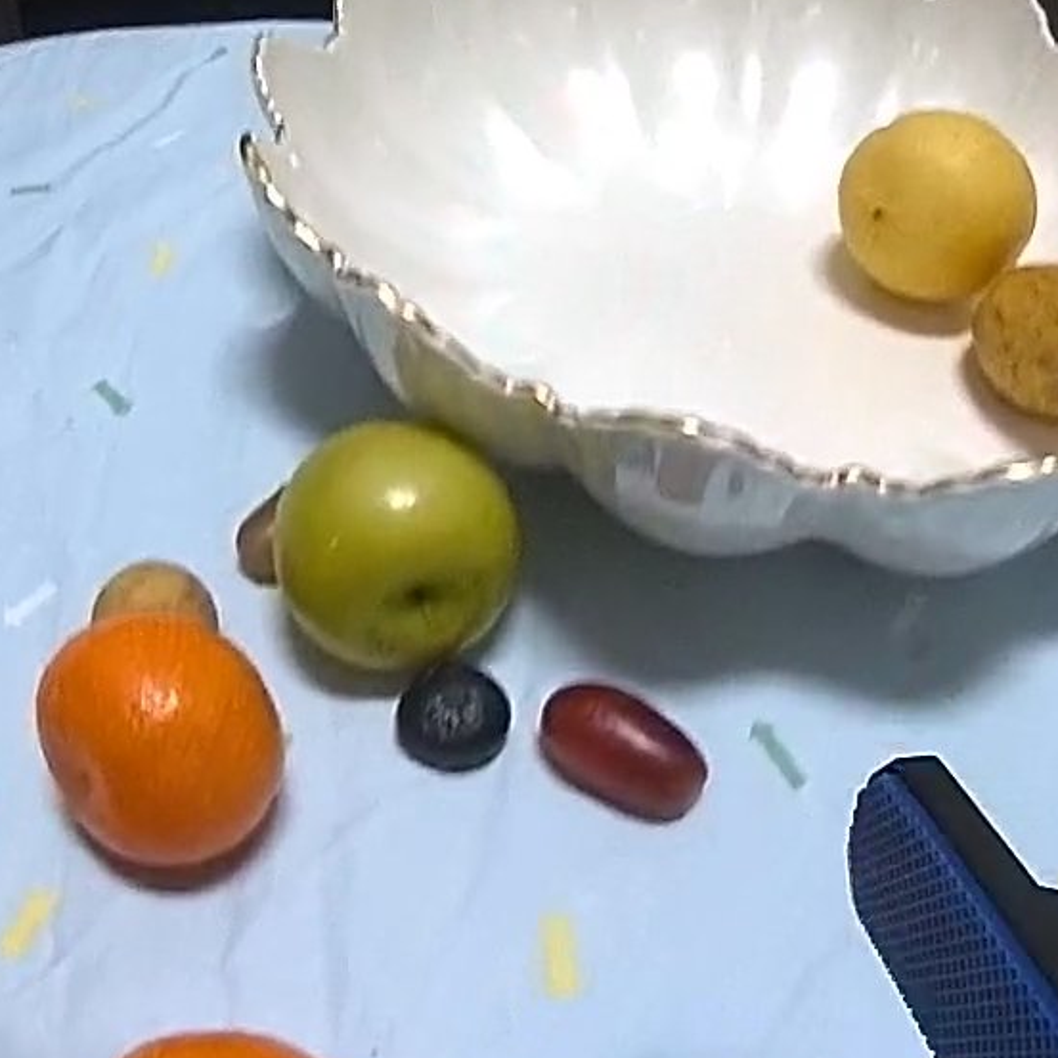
(1) To move the yellow fruit at 942,203 onto the spot where the white scalloped bowl at 559,169 is, which way and how far in camera left/right, up/down and forward/back? I need it in cm.
Solution: 9.0 cm left, 2.5 cm up, 9.1 cm forward
(2) Compared with 2.3 cm, is the green apple wider?
Solution: yes
(3) in the photo, does the green apple have to go down or up to get to the white scalloped bowl at 559,169?
Solution: up
(4) The green apple is fixed. To meet it, should the white scalloped bowl at 559,169 go farther from the camera or closer to the camera? Reply with one of those two words.
Solution: closer
